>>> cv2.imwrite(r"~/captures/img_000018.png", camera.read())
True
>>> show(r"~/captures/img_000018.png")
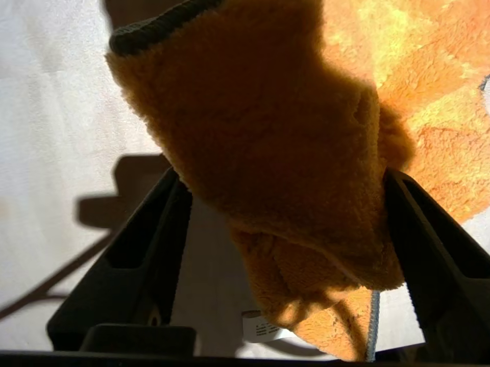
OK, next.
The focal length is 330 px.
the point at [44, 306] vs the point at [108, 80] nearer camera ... The point at [108, 80]
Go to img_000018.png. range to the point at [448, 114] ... 13.5 cm
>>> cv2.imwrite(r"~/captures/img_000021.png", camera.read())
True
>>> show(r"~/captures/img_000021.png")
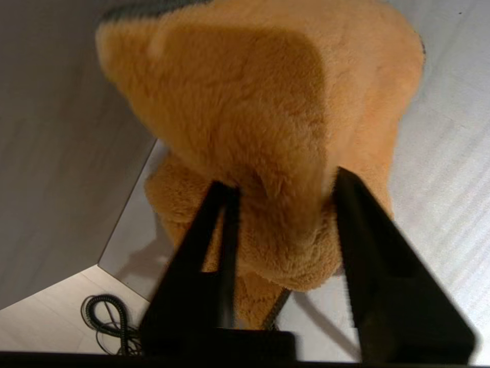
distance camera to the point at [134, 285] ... 24.6 cm
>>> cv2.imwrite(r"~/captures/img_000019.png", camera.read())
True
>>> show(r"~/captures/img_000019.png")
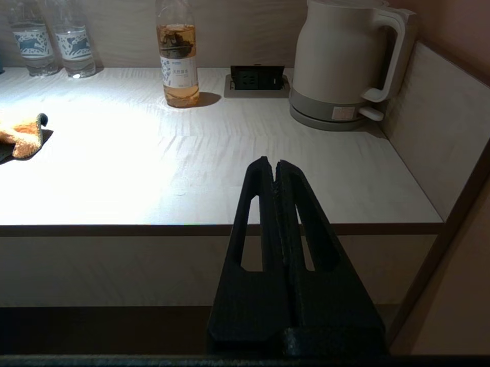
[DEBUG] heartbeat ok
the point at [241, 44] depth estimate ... 75.9 cm
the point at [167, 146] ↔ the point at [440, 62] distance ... 38.1 cm
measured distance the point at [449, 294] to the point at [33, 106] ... 74.4 cm
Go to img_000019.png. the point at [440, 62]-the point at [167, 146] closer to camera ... The point at [440, 62]
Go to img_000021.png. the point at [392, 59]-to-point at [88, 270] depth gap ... 11.1 cm
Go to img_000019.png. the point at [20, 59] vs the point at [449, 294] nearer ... The point at [449, 294]
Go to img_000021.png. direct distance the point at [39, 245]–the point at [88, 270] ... 7.3 cm
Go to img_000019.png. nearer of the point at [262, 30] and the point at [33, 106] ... The point at [33, 106]
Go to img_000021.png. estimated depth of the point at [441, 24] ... 17.7 cm
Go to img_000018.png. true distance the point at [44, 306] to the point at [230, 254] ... 10.7 cm
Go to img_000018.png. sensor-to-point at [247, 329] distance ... 20.5 cm
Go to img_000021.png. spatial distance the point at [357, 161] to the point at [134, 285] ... 18.9 cm
